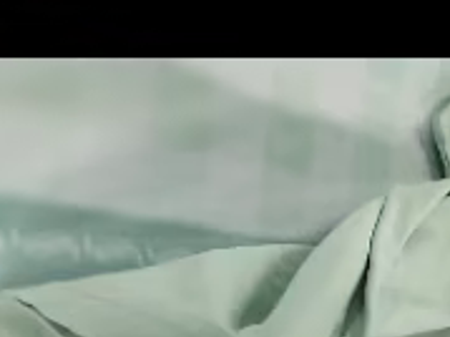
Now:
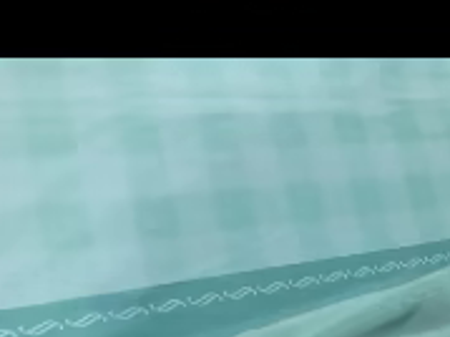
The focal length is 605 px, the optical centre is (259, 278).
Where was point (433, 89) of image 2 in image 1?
out of view
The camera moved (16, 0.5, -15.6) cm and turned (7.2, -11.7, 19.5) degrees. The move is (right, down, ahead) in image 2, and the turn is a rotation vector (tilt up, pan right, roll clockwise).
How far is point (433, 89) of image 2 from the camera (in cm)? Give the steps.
Same point in image 1: out of view, so can't triangulate
Depth ≈ 71.4 cm
